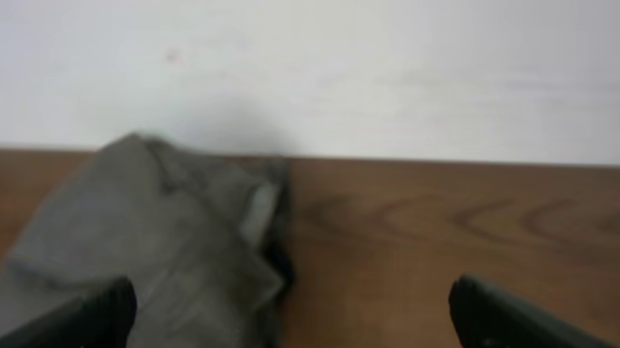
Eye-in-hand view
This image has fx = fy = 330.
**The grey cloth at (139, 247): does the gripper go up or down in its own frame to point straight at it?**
down

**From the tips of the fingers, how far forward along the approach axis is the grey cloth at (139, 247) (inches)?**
7.9 inches

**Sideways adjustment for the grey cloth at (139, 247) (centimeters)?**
left 15.9 centimeters

